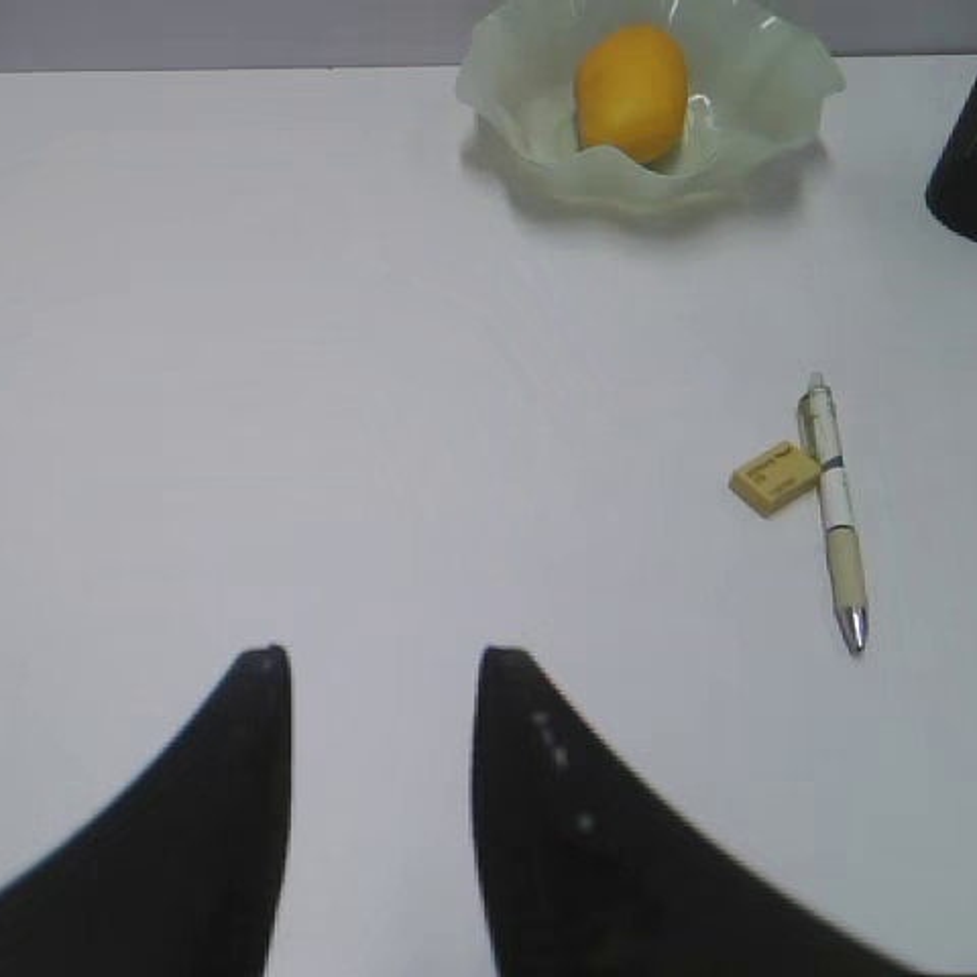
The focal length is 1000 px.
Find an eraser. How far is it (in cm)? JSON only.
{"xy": [776, 477], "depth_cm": 42.6}
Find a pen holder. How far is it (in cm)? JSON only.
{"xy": [965, 194], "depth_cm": 53.4}
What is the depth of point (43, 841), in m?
0.347
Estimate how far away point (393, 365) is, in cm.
49.5
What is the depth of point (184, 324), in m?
0.521
